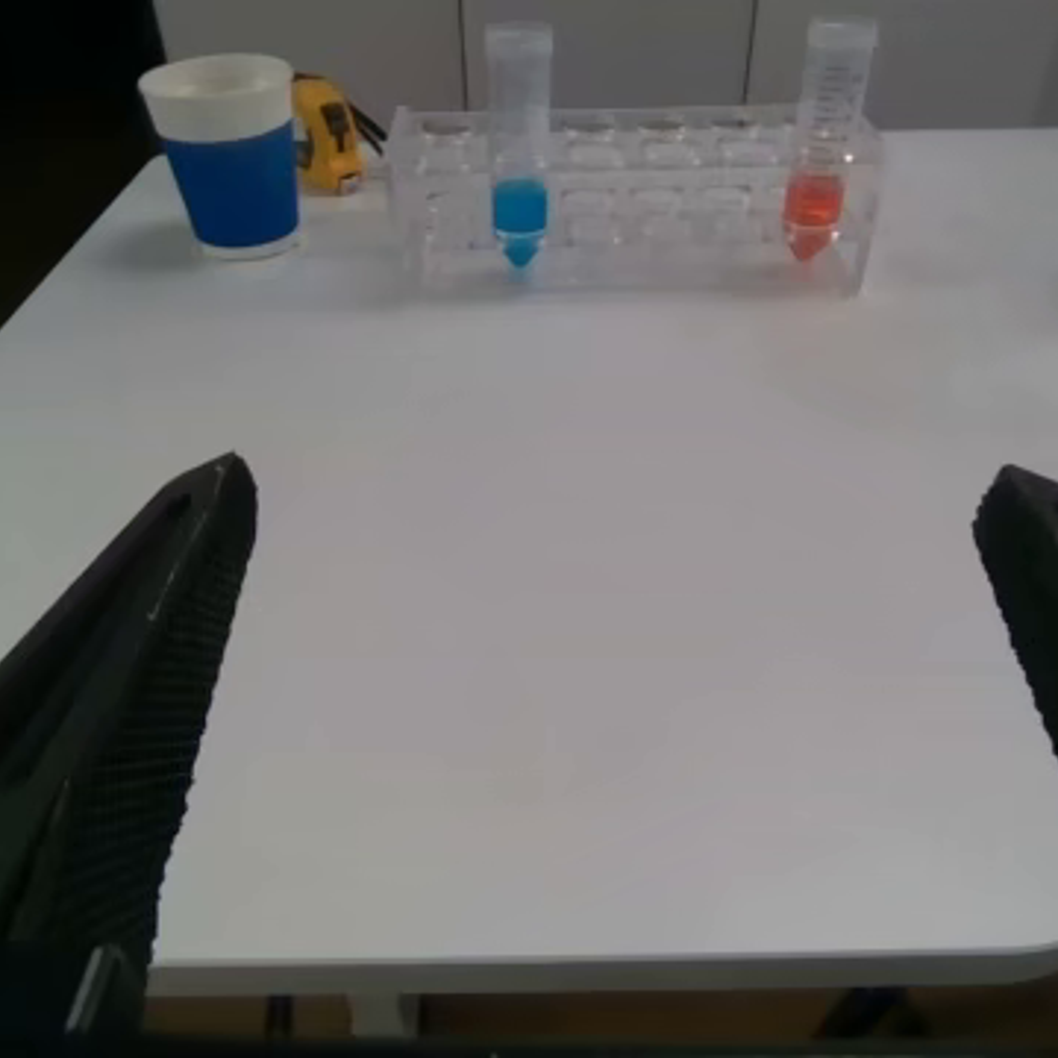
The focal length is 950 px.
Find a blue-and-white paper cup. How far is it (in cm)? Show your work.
Location: (221, 104)
Edges: (215, 57), (221, 257)
Span in pixels = sqrt((221 - 215)**2 + (257 - 57)**2) = 200 px
Actual span ~ 10.6 cm
Distance from the camera = focal length * actual span / span in pixels = 950 * 10.6 / 200 = 50.4 cm
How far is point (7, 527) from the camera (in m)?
0.357
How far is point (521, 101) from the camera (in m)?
0.448
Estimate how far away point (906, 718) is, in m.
0.279
